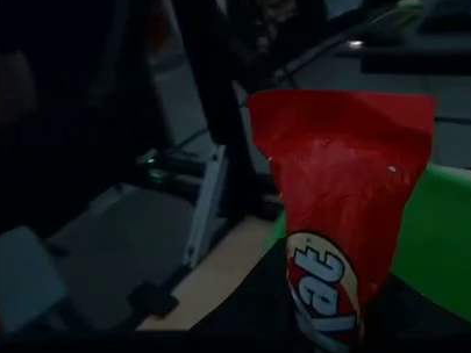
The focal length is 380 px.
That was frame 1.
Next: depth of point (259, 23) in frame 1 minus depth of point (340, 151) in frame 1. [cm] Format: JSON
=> {"estimate_cm": 319.2}
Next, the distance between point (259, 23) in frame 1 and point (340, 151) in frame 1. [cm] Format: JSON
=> {"estimate_cm": 345.5}
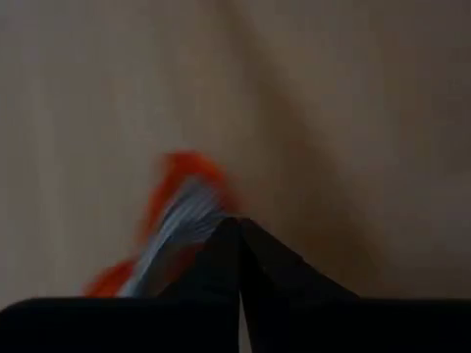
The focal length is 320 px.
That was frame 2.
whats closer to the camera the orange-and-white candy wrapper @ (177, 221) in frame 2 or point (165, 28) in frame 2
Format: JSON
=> {"estimate": "orange-and-white candy wrapper @ (177, 221) in frame 2"}
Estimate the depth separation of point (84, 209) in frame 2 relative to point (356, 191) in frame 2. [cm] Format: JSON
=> {"estimate_cm": 2.3}
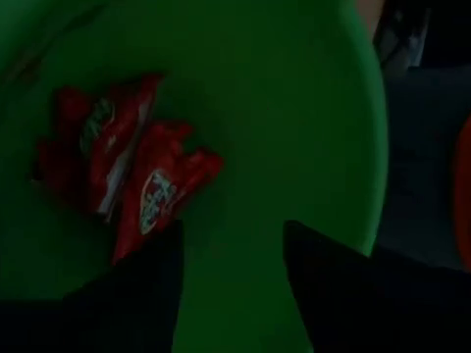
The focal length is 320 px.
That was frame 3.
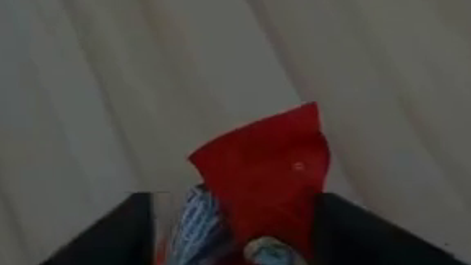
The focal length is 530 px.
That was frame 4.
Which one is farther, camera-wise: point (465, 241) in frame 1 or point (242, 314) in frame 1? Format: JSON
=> {"estimate": "point (465, 241) in frame 1"}
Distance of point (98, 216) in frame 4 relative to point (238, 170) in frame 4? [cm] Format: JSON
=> {"estimate_cm": 5.6}
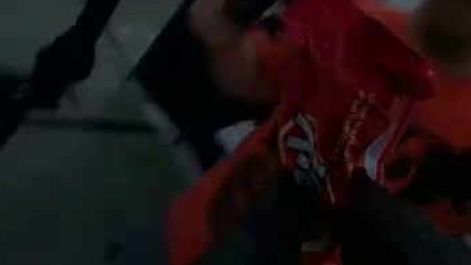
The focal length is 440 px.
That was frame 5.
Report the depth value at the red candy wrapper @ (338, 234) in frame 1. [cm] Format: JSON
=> {"estimate_cm": 6.8}
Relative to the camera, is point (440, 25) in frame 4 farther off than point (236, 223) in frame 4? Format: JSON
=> {"estimate": true}
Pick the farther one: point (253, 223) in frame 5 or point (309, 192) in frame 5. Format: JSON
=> {"estimate": "point (309, 192) in frame 5"}
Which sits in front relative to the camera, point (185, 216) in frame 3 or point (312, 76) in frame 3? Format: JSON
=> {"estimate": "point (312, 76) in frame 3"}
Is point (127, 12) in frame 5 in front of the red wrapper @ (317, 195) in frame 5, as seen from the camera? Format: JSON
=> {"estimate": false}
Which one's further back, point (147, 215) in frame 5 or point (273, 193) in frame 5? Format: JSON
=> {"estimate": "point (147, 215) in frame 5"}
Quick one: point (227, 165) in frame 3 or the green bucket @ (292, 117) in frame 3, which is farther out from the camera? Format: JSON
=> {"estimate": "point (227, 165) in frame 3"}
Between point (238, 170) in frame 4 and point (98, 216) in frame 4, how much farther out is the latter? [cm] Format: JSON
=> {"estimate_cm": 3.6}
